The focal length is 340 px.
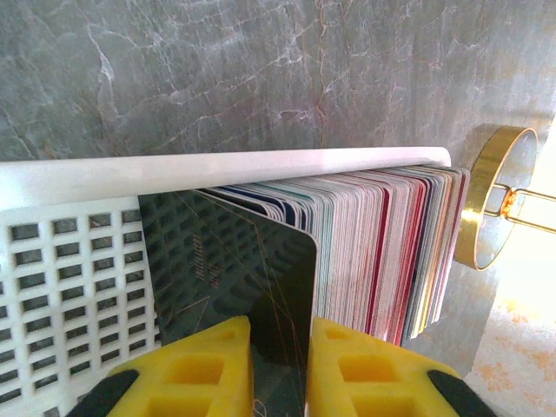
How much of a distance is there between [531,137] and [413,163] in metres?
0.28

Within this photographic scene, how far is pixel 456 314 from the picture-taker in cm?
43.0

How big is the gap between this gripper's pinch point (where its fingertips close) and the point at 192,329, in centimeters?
3.3

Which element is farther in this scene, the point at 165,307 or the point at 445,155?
the point at 445,155

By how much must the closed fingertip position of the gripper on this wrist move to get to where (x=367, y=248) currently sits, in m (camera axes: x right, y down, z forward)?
(0.026, -0.022, 0.010)

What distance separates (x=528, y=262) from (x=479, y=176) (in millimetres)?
324

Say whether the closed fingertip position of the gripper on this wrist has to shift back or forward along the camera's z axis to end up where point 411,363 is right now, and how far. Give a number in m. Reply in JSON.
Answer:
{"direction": "back", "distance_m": 0.027}

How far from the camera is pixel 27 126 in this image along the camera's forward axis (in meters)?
0.09

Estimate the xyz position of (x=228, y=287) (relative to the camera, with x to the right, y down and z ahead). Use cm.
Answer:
(-1.4, 2.2, 9.0)

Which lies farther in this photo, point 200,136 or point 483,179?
point 483,179

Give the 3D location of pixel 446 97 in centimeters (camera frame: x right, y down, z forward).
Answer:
(11.6, -7.6, 23.8)

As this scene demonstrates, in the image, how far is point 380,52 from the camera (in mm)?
176

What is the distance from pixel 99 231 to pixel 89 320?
31 mm

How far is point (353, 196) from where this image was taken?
0.313 ft

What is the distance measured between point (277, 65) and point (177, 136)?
0.05 meters

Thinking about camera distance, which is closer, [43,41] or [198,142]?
[43,41]

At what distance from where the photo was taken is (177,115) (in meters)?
0.11

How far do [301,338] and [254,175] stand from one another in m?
0.04

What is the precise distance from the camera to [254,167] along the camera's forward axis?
0.09m

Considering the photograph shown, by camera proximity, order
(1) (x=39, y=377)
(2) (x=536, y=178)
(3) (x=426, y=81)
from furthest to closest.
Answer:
(2) (x=536, y=178) → (3) (x=426, y=81) → (1) (x=39, y=377)

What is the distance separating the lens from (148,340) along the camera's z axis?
0.424ft

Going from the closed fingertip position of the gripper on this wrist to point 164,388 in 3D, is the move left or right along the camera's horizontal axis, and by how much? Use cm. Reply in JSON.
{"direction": "left", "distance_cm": 2.1}

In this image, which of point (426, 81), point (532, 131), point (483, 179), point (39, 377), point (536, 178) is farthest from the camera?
point (536, 178)

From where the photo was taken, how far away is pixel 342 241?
95 millimetres

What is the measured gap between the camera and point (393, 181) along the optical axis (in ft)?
0.38

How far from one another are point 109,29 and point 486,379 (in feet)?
2.46

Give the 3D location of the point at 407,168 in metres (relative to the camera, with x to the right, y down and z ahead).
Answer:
(0.053, -0.016, 0.143)
